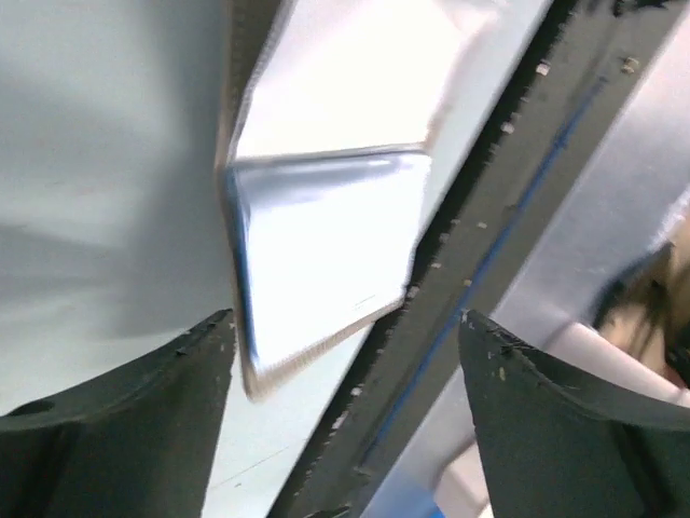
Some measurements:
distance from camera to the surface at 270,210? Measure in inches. About 6.2 inches.
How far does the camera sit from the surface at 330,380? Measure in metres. Maybe 0.268 metres.
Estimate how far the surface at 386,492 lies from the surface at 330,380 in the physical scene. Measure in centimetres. Close to 25.0 centimetres.
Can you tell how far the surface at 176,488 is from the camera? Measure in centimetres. That's 9.7 centimetres.
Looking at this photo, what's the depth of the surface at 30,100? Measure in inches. 4.3 inches.
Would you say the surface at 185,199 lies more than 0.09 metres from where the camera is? yes
